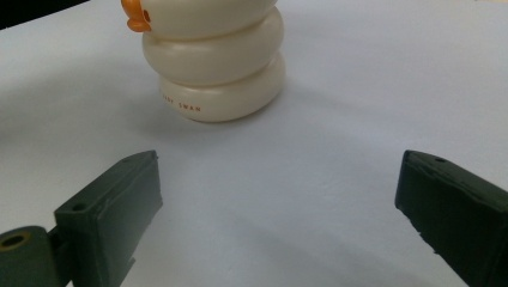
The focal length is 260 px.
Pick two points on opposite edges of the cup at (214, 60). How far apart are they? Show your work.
Physical size ≈ 9.8 cm
Edges: (146, 60), (283, 60)
Apparent size = 283 − 146 = 137 px
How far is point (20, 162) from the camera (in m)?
0.19
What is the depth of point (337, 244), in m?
0.12
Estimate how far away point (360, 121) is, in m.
0.18
